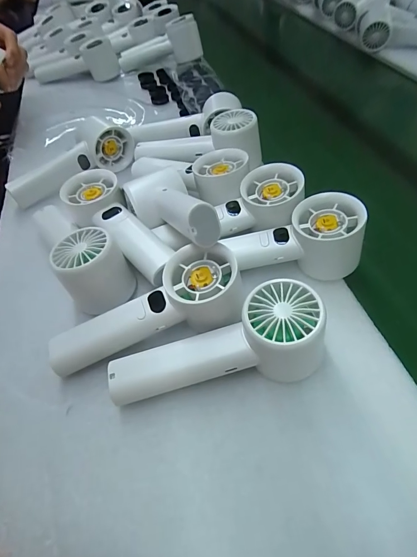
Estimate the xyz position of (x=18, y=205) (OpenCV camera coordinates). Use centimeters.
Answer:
(-23.0, -8.8, 41.3)

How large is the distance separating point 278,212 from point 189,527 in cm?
24.0

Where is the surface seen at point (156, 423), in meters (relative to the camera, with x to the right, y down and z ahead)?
(-0.037, 0.103, 0.242)

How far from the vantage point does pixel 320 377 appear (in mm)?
247

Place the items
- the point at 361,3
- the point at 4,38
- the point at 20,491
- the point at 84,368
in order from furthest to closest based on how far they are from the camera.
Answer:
the point at 361,3, the point at 4,38, the point at 84,368, the point at 20,491

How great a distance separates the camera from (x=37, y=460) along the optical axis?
0.233 metres

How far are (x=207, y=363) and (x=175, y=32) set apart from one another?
2.079 feet

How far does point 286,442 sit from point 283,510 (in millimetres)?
38

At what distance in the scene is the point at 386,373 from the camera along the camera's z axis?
247 millimetres

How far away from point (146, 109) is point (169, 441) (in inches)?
20.47

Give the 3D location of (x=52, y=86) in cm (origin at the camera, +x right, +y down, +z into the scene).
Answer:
(-29.5, -36.4, 64.5)

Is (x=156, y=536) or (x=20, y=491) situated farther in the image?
(x=20, y=491)

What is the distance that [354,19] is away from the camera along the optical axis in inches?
27.66

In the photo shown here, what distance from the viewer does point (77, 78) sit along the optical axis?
64.9 centimetres

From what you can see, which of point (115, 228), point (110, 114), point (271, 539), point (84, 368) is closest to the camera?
point (271, 539)

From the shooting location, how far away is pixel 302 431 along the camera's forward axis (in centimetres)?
22.7

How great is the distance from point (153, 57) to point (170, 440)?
691 mm

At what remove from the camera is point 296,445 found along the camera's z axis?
222 mm

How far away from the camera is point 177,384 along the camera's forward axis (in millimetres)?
242

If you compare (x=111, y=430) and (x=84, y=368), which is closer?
(x=111, y=430)

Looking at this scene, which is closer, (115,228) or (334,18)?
(115,228)

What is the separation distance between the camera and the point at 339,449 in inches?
8.60
